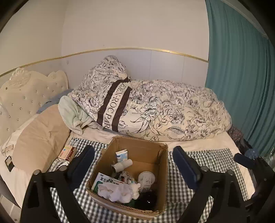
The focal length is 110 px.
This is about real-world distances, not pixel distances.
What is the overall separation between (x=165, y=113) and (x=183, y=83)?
1.652 ft

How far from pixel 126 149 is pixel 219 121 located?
0.727m

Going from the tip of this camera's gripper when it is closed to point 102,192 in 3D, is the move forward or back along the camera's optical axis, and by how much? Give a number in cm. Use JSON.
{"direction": "forward", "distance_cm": 8.3}

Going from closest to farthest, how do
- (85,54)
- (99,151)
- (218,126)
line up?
(99,151) → (218,126) → (85,54)

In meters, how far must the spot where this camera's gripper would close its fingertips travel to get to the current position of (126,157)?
0.372

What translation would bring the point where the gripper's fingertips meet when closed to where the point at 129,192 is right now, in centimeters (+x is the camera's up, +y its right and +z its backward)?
(-15.2, -0.9, -8.6)

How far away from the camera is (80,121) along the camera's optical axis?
0.650 metres

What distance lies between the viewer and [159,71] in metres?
1.132

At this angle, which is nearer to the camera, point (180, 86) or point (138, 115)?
point (138, 115)

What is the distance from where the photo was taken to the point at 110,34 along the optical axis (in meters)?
0.982

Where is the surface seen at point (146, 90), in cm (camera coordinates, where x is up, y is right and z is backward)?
(20.4, 9.7, -77.7)

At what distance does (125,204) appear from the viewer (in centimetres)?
27.4

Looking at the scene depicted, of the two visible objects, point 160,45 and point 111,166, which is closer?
point 111,166

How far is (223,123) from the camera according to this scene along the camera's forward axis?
61.3 centimetres

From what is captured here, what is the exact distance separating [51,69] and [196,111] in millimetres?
1782

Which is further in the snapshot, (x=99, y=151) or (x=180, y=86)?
(x=180, y=86)

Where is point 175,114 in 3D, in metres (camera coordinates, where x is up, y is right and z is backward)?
(0.020, 0.256, -0.609)

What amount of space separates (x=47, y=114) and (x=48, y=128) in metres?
0.141

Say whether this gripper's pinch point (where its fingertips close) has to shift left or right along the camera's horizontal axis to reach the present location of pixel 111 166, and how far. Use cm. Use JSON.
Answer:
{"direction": "left", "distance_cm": 9.4}

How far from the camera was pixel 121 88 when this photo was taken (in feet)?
2.112

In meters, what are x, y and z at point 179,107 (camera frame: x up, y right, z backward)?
(0.071, 0.307, -0.665)

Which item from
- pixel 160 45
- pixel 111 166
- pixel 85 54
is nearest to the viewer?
pixel 111 166

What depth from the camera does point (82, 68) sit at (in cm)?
125.0

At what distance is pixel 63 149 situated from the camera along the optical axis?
0.477 metres

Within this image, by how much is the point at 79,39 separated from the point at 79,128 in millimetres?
1300

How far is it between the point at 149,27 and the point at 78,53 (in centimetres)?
99.7

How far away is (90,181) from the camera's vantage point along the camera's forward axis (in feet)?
0.847
